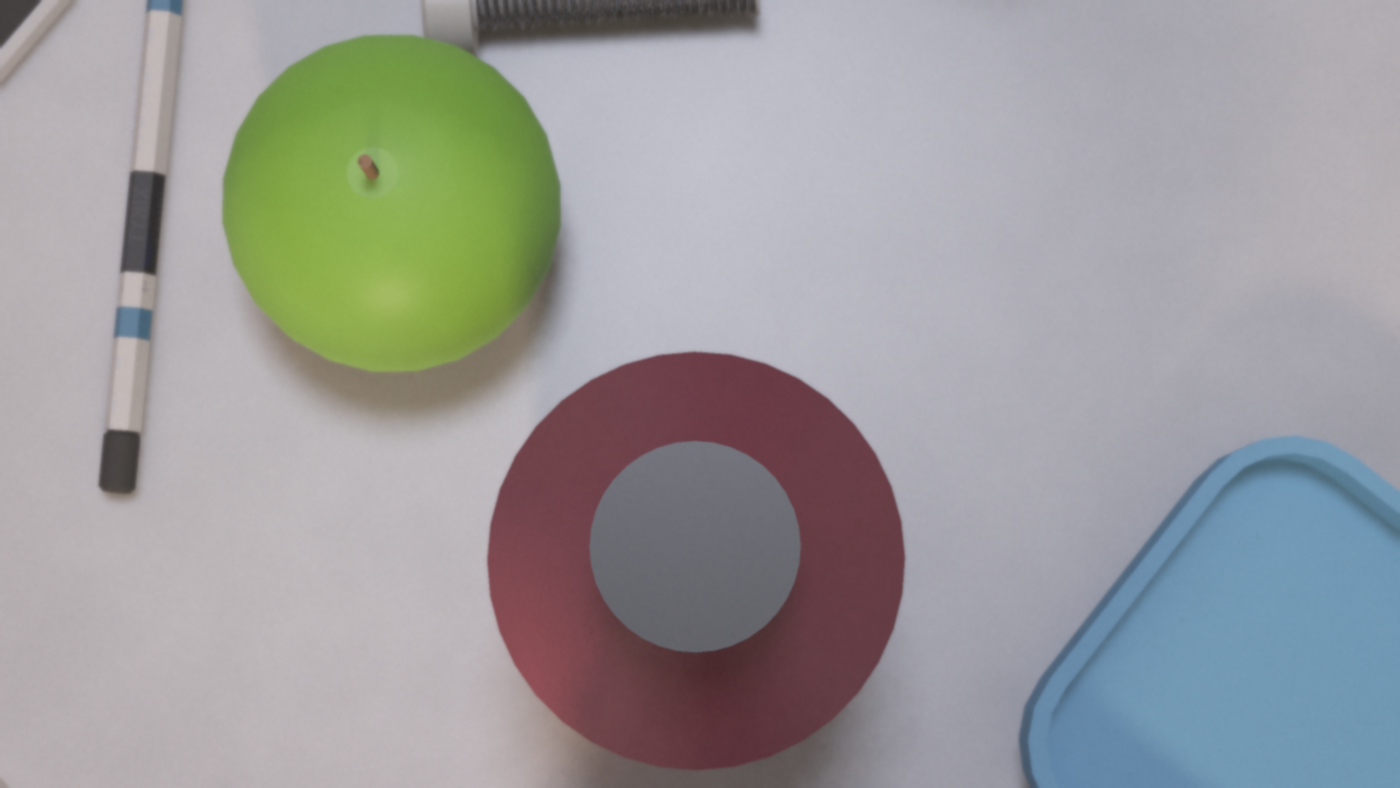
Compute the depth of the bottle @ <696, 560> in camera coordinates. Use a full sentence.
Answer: The range from the camera to the bottle @ <696, 560> is 14.0 inches.
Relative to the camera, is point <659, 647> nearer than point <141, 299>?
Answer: yes
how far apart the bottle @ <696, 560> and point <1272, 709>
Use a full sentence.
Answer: The direct distance between the bottle @ <696, 560> and point <1272, 709> works out to 6.9 inches.
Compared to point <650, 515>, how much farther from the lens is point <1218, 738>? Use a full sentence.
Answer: The range offset of point <1218, 738> beyond point <650, 515> is 5.1 inches.
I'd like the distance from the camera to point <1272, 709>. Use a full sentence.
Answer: The camera sees point <1272, 709> at a depth of 19.1 inches.
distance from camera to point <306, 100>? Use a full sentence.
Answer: Point <306, 100> lies at roughly 17.6 inches from the camera.
